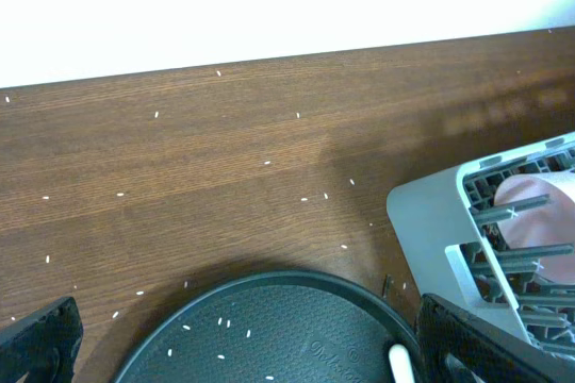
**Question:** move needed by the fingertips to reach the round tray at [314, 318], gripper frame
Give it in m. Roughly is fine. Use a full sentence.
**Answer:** Your fingertips get to the round tray at [314, 318] if you move the hand 0.07 m right, 0.20 m down and 0.19 m forward.

